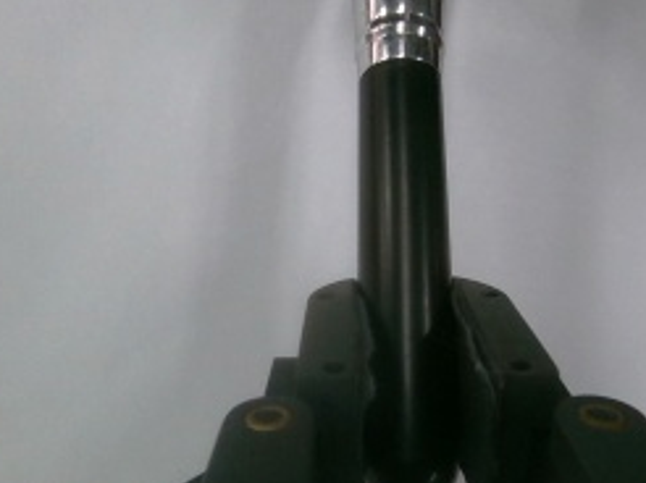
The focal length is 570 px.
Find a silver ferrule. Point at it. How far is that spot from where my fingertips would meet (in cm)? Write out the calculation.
Where the fingertips would meet: pixel (398, 328), depth: about 11.4 cm
Silver ferrule: pixel (389, 30), depth: about 9.4 cm
Ahead = object depth - fingertip depth = 9.4 - 11.4 = -2.0 cm
Right of the fingertips: about -0.3 cm
Down from the fingertips: about -5.1 cm
Straight-line distance = sqrt(ahead^2 + right^2 + down^2) = sqrt((-2.0)^2 + (-0.3)^2 + (-5.1)^2) = 5.5 cm
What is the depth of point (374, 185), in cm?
8.9
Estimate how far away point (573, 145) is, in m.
0.176
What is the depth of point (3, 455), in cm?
12.4
